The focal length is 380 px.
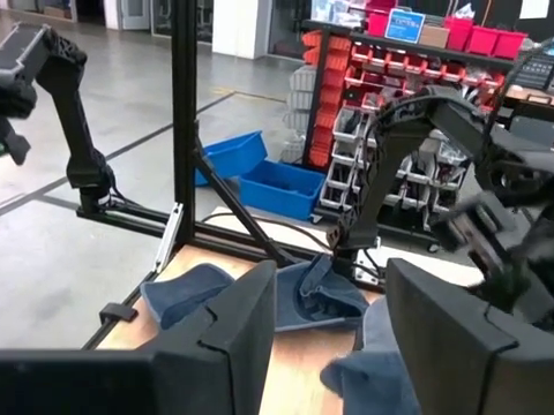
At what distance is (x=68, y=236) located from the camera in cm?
222.8

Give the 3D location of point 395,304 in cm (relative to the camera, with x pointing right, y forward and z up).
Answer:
(3.1, 9.5, -2.5)

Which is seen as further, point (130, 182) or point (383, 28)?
point (130, 182)

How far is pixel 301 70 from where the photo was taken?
9.109ft

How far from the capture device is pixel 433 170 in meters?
2.304

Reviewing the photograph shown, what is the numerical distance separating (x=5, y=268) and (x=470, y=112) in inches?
88.99

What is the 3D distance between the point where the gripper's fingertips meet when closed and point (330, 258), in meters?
0.711

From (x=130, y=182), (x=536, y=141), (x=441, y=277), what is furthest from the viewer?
(x=130, y=182)

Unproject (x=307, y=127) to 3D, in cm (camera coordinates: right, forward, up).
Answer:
(23.8, 282.8, 61.0)

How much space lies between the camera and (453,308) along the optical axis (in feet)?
0.232

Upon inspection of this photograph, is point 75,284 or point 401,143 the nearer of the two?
point 401,143

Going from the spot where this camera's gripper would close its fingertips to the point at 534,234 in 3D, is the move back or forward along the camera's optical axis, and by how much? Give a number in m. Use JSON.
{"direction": "forward", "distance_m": 0.179}

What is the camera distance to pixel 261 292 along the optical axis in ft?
0.262

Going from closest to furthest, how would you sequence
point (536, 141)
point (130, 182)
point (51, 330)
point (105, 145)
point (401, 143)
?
point (401, 143) < point (51, 330) < point (536, 141) < point (130, 182) < point (105, 145)

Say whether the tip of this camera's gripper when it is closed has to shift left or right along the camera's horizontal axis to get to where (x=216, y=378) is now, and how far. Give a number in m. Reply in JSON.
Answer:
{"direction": "left", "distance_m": 0.024}

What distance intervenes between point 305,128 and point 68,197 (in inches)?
69.13

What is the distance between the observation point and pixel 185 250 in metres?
0.863

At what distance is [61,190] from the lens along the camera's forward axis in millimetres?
2658

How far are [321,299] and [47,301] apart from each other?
159.9cm

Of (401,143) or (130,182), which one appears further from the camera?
(130,182)

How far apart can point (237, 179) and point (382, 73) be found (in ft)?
3.933

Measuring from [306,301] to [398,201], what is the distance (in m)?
1.882

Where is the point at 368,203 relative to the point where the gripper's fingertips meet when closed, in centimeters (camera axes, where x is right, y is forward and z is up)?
(15.2, 56.3, 2.7)

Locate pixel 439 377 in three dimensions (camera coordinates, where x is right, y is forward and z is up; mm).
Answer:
(33, 73, -34)

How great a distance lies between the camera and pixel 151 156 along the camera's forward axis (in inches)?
126.29

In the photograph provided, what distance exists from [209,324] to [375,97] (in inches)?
95.36

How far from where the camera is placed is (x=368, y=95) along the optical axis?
2.313m
